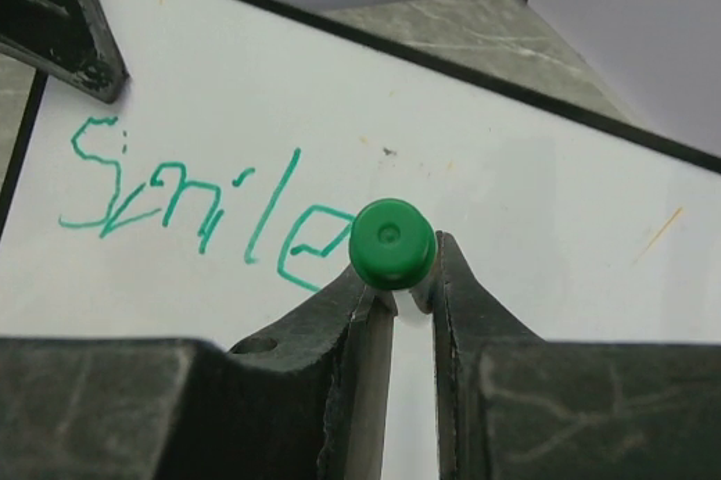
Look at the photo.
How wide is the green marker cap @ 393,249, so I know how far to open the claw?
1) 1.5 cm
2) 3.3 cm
1)
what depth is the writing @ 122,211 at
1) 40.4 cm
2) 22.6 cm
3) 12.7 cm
2)
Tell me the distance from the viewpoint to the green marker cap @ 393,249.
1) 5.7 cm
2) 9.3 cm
2)
